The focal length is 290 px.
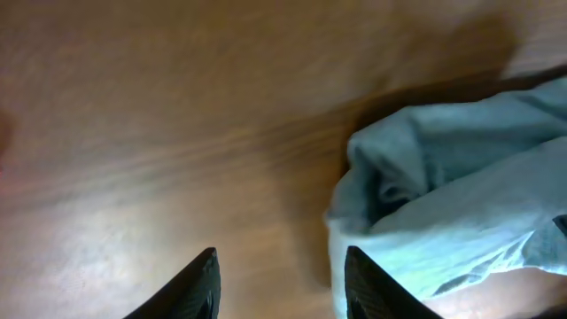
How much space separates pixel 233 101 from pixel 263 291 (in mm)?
178

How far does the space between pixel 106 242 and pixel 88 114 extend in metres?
0.10

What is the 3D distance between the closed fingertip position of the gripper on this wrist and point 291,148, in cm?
11.4

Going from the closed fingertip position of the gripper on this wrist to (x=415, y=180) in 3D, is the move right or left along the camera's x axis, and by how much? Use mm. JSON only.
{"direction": "right", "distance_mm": 82}

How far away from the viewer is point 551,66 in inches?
8.09

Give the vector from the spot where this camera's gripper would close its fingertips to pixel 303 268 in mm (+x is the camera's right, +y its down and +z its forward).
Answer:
(18, 64, 164)

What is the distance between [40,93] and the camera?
0.16 metres

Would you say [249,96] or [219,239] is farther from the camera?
[219,239]

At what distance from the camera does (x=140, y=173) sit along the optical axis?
0.19 meters

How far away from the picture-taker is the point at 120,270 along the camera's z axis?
0.740 feet

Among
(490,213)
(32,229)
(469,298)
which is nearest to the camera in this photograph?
(490,213)

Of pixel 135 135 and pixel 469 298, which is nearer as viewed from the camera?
pixel 135 135

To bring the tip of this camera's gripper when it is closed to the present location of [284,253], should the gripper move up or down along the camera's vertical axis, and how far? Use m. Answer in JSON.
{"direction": "down", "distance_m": 0.047}

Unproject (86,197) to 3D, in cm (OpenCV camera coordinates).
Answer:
(-13.4, 2.5, 19.2)

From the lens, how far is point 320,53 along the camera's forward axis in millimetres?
175

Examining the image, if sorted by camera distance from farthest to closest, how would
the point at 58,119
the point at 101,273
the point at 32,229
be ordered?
the point at 101,273 → the point at 32,229 → the point at 58,119

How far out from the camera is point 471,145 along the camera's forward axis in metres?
0.18

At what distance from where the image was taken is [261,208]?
22.1 centimetres

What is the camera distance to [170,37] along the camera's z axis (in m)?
0.16

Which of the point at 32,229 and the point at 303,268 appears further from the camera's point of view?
the point at 303,268

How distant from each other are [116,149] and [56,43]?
0.06m

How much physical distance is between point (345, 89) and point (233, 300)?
0.21 metres

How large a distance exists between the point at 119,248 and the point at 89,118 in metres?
0.10

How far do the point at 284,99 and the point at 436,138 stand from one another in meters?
0.10

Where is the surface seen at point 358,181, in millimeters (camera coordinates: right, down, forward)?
(46, 13, 179)

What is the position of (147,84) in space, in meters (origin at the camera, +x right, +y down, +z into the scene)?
(-0.080, -0.044, 0.167)

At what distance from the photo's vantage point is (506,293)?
0.34 meters
